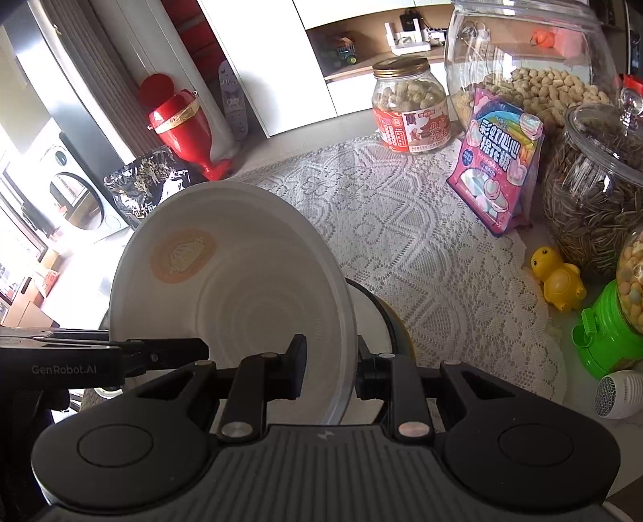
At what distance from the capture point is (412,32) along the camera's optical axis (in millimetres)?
1329

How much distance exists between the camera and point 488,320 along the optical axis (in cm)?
24.7

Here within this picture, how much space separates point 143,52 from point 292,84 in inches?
34.84

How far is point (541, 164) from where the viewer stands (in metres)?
0.231

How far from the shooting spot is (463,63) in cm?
30.6

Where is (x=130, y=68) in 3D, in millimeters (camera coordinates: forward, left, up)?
(1113, 1093, 1132)

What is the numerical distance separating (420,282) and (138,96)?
1.750 meters

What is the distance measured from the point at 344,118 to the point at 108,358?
1.716m

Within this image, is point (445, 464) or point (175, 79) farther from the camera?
point (175, 79)

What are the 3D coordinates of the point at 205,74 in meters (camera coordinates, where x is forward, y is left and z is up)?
(1.494, 0.767, 1.254)

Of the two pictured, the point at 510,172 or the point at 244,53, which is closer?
the point at 510,172

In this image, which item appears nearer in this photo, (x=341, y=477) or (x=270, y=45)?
(x=341, y=477)

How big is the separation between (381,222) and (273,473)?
347 millimetres

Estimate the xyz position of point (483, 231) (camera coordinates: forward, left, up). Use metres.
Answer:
(0.301, -0.175, 0.044)

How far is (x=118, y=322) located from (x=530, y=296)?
326mm

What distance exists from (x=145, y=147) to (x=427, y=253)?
1.597 m

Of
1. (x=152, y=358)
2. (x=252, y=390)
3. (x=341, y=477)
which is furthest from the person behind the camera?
(x=152, y=358)

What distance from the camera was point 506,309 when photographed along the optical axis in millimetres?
243

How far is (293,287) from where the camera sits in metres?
0.145

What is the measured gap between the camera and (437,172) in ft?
1.294

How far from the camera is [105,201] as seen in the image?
151.0 cm

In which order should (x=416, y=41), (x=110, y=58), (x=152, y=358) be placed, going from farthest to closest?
(x=416, y=41) > (x=110, y=58) > (x=152, y=358)

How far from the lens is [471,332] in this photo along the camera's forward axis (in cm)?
24.7
